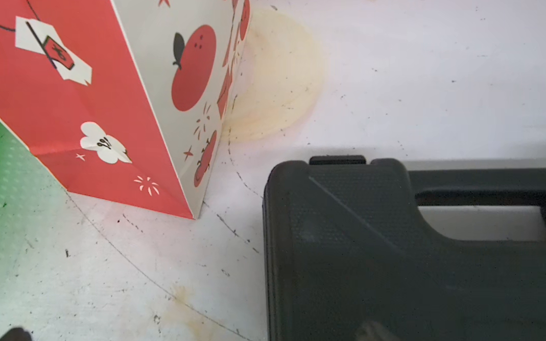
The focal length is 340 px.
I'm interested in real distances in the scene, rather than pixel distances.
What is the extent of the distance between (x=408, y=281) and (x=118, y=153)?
0.154 m

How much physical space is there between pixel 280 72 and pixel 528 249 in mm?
194

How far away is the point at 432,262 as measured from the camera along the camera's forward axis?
0.173 metres

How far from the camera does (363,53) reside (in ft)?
1.034

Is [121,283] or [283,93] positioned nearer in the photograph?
[121,283]

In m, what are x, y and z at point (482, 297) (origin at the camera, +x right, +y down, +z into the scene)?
(0.081, 0.047, 0.168)

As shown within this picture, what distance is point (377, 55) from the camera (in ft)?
1.030

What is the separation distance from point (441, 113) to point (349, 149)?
74 mm

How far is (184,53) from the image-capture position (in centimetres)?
14.7

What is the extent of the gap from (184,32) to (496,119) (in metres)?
0.242

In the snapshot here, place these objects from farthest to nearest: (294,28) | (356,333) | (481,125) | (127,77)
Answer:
(294,28) > (481,125) > (356,333) > (127,77)

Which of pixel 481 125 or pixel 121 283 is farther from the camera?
pixel 481 125

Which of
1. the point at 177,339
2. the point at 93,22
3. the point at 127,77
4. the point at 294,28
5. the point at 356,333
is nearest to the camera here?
the point at 93,22

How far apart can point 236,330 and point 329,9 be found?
0.275 meters

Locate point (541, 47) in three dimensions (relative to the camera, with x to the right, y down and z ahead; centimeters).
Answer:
(20.2, -9.2, 32.2)

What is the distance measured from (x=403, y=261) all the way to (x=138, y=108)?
132 mm

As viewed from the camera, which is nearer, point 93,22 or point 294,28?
point 93,22

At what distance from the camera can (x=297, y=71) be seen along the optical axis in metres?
0.304

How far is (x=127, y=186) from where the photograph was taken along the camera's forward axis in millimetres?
219

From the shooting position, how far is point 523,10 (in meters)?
0.341

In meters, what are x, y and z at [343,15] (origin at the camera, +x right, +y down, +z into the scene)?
(0.062, -0.135, 0.336)

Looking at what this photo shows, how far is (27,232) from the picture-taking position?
0.224 meters

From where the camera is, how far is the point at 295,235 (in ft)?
0.569
